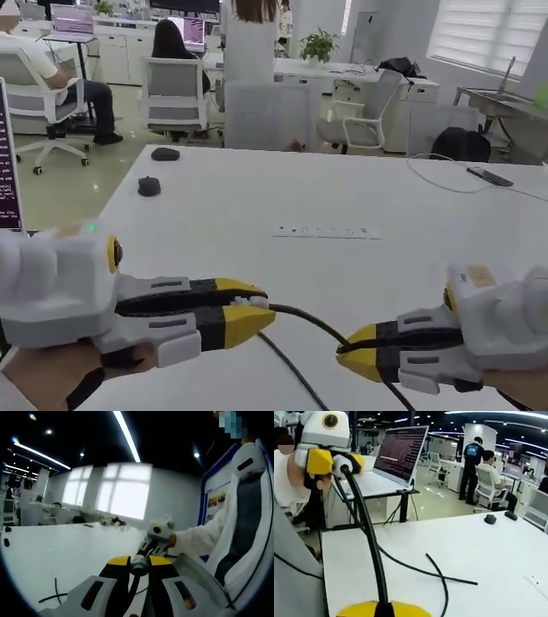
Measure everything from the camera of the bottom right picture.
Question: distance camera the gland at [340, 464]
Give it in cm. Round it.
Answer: About 14 centimeters.

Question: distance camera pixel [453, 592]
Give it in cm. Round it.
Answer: About 37 centimeters.

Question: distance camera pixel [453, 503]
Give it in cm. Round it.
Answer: About 344 centimeters.

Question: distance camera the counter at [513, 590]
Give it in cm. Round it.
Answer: About 38 centimeters.

